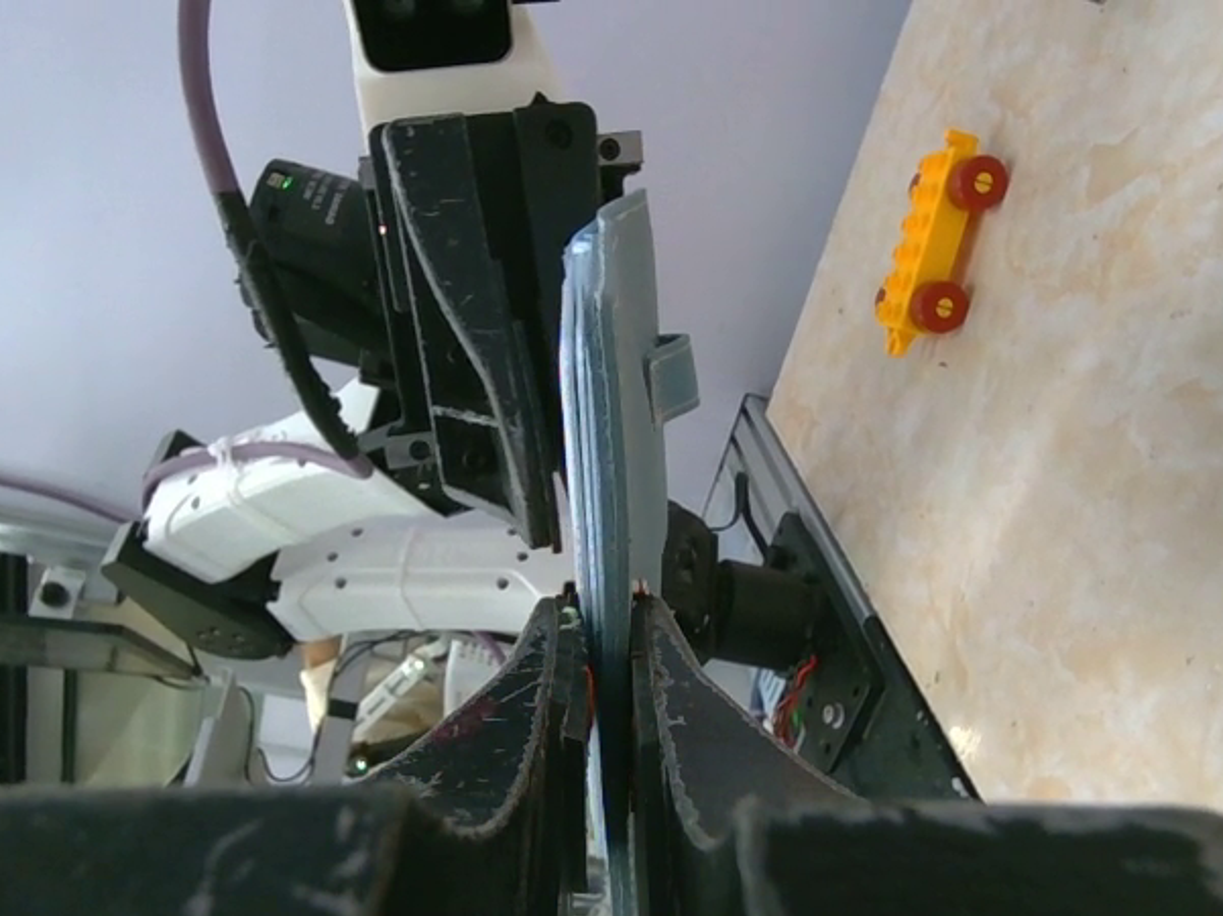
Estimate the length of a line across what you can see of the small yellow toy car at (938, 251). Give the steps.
Actual size ≈ 11.5 cm
Edges: (907, 349), (975, 136)
Size in pixels = √((975 − 907)² + (349 − 136)²) = 224 px
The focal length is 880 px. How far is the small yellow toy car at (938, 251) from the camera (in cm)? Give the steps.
Distance = focal length × actual size / size in pixels = 880 × 11.5 / 224 = 45.2 cm
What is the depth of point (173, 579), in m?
0.48
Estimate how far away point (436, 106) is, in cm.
23.8
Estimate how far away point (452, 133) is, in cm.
23.1
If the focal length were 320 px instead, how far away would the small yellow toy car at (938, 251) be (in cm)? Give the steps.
Distance = focal length × actual size / size in pixels = 320 × 11.5 / 224 = 16.4 cm
